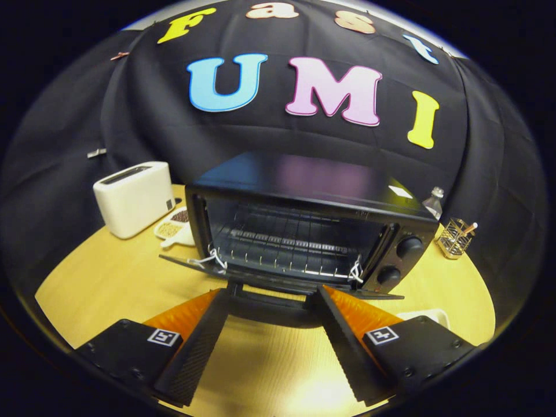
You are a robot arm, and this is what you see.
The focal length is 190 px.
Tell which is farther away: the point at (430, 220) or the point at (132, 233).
the point at (132, 233)

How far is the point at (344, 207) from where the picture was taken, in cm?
19.4 centimeters

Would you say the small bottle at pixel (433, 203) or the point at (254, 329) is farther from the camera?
the small bottle at pixel (433, 203)

